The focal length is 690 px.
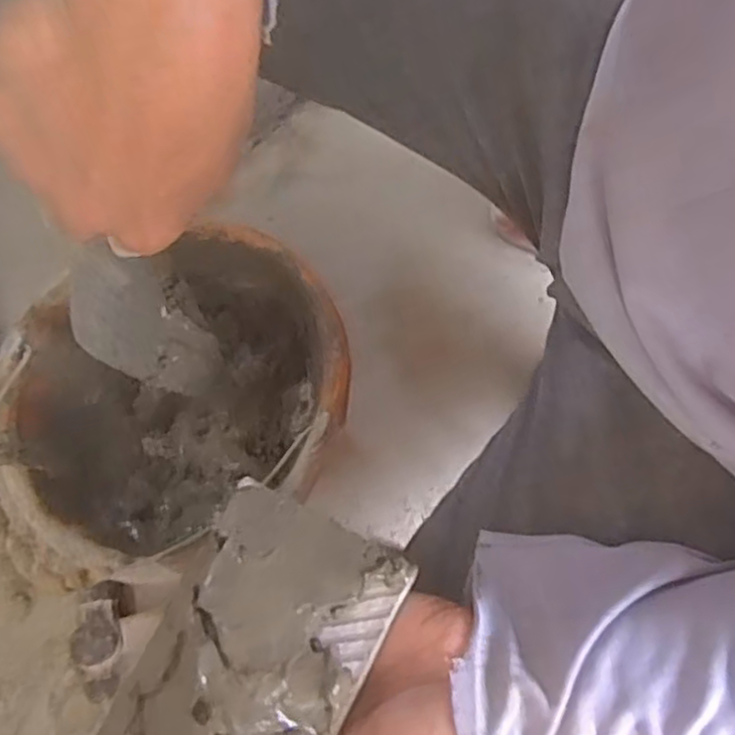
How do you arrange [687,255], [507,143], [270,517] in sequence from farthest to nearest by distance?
1. [507,143]
2. [270,517]
3. [687,255]

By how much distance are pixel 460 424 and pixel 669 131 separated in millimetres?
416

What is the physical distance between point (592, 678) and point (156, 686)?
18.5 centimetres

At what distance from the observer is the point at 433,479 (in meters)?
0.645

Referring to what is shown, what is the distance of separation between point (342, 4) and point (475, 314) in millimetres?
323

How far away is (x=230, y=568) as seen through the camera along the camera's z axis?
0.306 meters

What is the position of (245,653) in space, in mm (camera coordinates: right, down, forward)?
(-49, 118, 287)

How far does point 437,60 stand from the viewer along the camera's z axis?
0.443m

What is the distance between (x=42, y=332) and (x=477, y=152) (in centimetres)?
33.6

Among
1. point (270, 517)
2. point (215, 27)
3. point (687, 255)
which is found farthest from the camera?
point (270, 517)

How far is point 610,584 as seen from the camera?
0.313 metres

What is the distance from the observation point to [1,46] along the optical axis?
0.217m

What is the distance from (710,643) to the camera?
293 mm

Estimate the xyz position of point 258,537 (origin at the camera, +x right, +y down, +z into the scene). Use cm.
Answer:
(-4.9, 7.7, 31.7)

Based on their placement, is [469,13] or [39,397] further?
[39,397]

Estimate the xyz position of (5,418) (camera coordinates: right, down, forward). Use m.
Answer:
(-0.249, 0.035, 0.489)

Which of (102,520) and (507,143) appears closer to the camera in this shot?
(507,143)

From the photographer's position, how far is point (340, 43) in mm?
446

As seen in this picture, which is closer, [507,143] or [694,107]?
[694,107]

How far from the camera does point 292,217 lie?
700mm

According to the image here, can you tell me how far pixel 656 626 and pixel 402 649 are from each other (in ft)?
0.372

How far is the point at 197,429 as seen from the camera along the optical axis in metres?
0.560

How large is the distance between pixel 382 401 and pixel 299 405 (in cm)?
14.3
